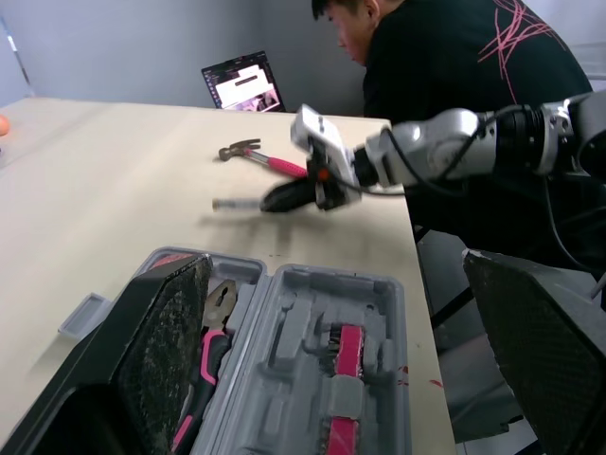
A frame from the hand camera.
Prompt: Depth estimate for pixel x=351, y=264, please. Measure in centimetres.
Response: About 38.0 cm.

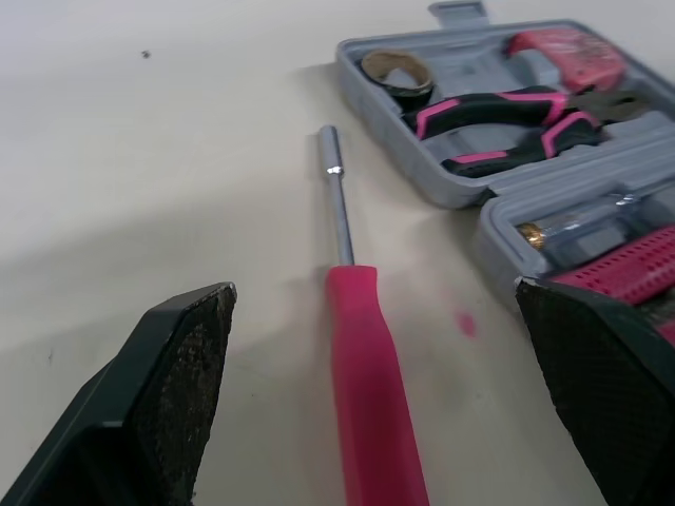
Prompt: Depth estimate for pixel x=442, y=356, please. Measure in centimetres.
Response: About 14.0 cm.

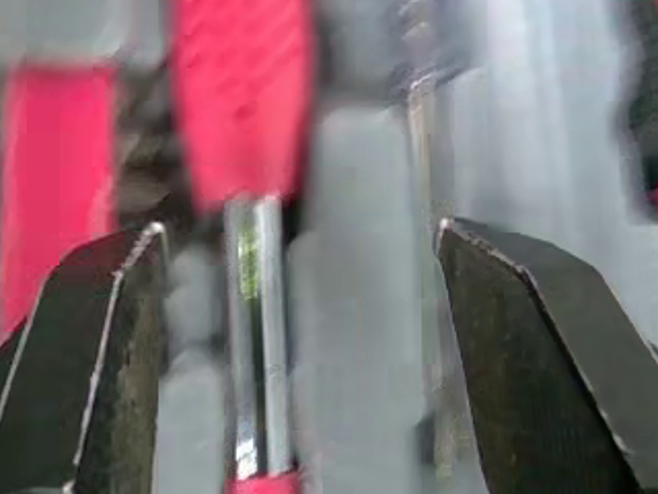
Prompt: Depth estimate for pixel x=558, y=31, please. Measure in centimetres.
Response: About 13.4 cm.

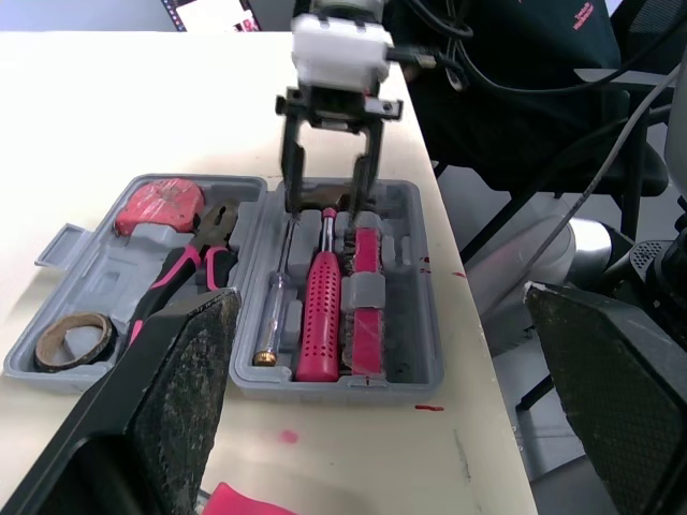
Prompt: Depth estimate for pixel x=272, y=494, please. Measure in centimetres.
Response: About 20.1 cm.

